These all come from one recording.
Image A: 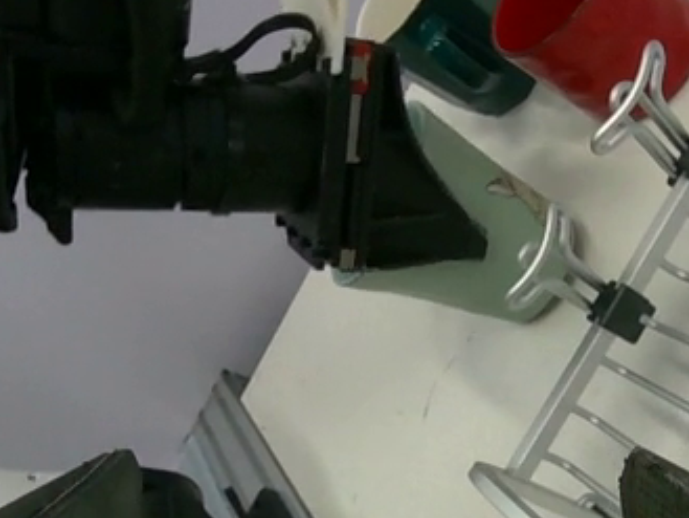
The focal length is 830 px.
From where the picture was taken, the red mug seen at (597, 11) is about 41.7 centimeters away.
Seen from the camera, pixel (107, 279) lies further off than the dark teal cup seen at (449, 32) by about 22.0 centimeters.
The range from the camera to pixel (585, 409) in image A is 40.9 centimeters.
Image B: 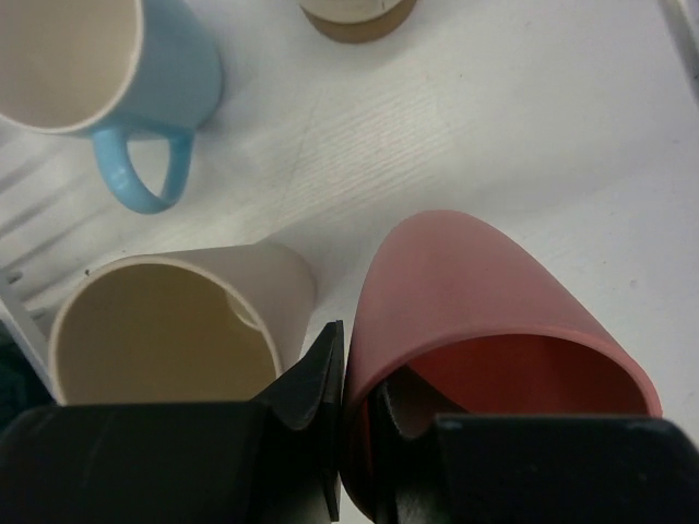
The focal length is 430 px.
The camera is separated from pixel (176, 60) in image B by 17.9 centimeters.
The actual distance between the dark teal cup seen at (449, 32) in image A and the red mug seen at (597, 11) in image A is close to 12.5 centimeters.
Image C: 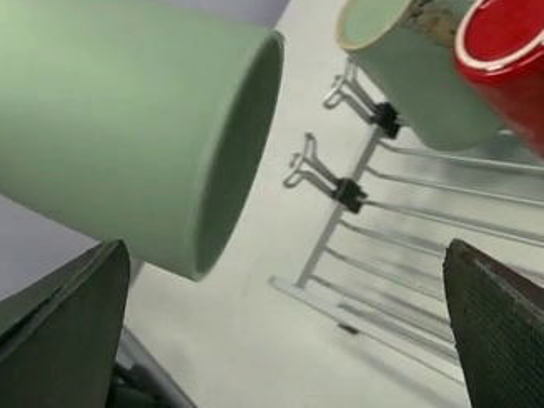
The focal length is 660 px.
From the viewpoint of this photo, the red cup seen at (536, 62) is 32.2 centimeters away.
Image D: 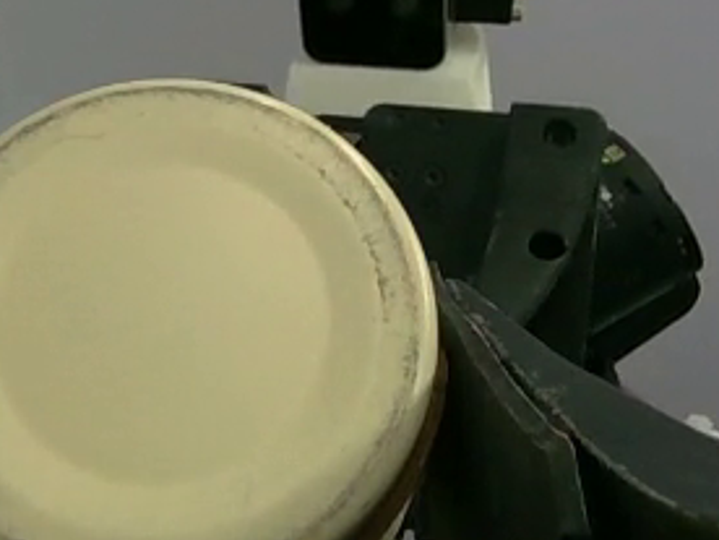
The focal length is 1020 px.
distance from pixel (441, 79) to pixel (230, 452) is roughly 18.9 centimeters
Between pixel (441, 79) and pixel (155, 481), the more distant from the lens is pixel (441, 79).
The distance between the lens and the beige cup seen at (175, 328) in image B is 22.2 centimeters.
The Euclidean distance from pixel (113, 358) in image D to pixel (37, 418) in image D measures 1.1 centimeters.
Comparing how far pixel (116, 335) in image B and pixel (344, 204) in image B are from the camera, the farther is pixel (344, 204) in image B.
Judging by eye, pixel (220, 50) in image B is 24.4 centimeters from the camera.
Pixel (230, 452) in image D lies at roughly 11.2 centimeters from the camera.
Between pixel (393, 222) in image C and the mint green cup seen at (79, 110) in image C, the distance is 41.3 centimeters.
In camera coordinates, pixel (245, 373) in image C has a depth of 61.1 centimeters.
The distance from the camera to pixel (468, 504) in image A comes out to 45.1 centimeters.
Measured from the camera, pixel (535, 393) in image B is 15.0 centimeters away.
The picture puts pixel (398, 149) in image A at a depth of 36.6 centimeters.
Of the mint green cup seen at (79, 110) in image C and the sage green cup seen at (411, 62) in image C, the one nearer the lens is the mint green cup.
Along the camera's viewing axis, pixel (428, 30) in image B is 23.3 centimeters out.
